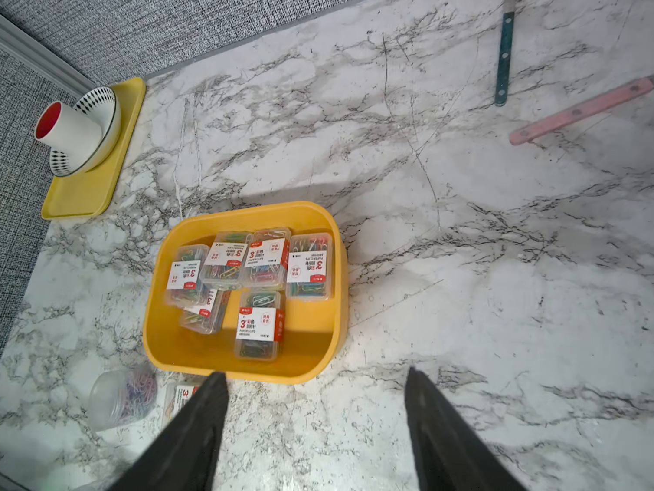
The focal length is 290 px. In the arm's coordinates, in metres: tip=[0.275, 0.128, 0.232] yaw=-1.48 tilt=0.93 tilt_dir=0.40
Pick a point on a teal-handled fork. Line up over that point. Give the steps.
Teal-handled fork: at (505, 58)
Spot straight below the gripper: (404, 371)
Gap right in the picture ≈ 0.150 m
Gap up in the picture ≈ 0.312 m
Picture right, in the arm's axes = (cos(yaw), sin(yaw)) = (cos(-1.48), sin(-1.48)) = (0.091, -0.996)
Picture up, in the arm's axes = (-sin(yaw), cos(yaw)) = (0.996, 0.091)
Move = gap right × picture right + gap up × picture up = 0.150 × (0.091, -0.996) + 0.312 × (0.996, 0.091) = (0.324, -0.121) m
Target = tip + move = (0.275, 0.128) + (0.324, -0.121) = (0.599, 0.007) m
Length of the move = √(0.324² + (-0.121)²) = 0.346 m
Lined up before the move (within 0.02 m)? 0.346 ≥ 0.02, so no
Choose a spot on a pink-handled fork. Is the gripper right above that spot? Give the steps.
Pink-handled fork: at (581, 109)
Spot straight below the gripper: (404, 371)
Gap right in the picture ≈ 0.198 m
Gap up in the picture ≈ 0.226 m
Picture right, in the arm's axes = (cos(yaw), sin(yaw)) = (cos(-1.48), sin(-1.48)) = (0.091, -0.996)
Picture up, in the arm's axes = (-sin(yaw), cos(yaw)) = (0.996, 0.091)
Move = gap right × picture right + gap up × picture up = 0.198 × (0.091, -0.996) + 0.226 × (0.996, 0.091) = (0.243, -0.177) m
Target = tip + move = (0.275, 0.128) + (0.243, -0.177) = (0.518, -0.049) m
Length of the move = √(0.243² + (-0.177)²) = 0.301 m
Lined up (within 0.02 m)? 0.301 ≥ 0.02, so no
